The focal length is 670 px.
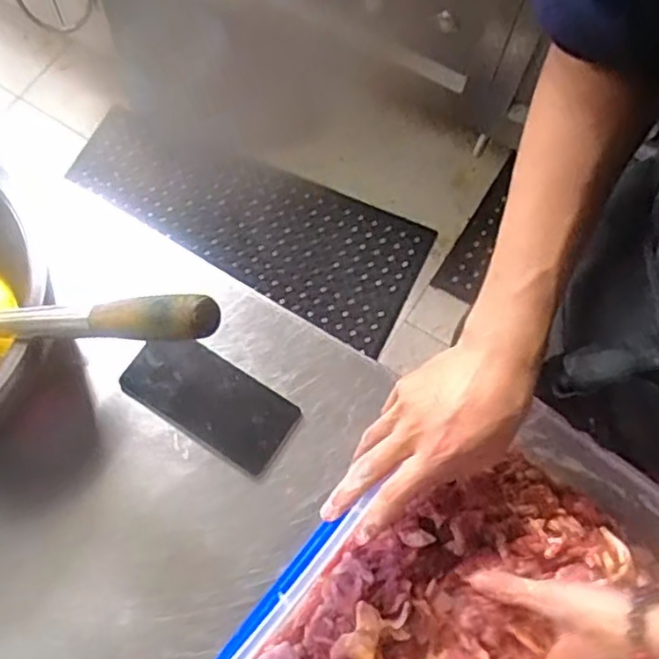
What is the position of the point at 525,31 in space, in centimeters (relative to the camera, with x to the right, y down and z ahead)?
(32.5, -50.3, 119.1)

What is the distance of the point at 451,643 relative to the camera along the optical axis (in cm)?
52.9

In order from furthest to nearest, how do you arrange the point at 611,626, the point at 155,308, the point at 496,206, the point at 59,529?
the point at 496,206
the point at 59,529
the point at 611,626
the point at 155,308

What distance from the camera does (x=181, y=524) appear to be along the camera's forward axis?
0.578 meters

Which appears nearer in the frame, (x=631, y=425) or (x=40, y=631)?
(x=631, y=425)

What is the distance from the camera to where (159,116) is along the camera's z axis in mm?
1492

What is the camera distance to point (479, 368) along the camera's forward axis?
18.01 inches

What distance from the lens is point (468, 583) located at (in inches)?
19.58

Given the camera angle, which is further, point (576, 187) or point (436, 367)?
point (436, 367)

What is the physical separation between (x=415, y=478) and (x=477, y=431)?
51 mm

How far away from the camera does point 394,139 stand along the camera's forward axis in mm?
1687

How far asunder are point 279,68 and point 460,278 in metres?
0.607

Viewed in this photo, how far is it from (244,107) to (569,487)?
1134mm

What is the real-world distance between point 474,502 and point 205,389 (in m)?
0.256

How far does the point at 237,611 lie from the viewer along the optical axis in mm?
557

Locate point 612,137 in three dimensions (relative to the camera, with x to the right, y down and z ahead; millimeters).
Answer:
(166, -113, 421)

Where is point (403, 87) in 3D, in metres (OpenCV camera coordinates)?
(0.161, -0.542, 1.554)

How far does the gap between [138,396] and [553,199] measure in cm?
39.7

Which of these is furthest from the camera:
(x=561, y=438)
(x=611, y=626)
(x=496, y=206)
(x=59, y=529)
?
(x=496, y=206)

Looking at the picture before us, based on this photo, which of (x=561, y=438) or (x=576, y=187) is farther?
(x=561, y=438)

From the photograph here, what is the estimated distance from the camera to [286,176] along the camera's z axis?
1688 millimetres

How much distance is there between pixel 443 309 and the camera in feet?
4.960

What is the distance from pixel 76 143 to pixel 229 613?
185.3 centimetres
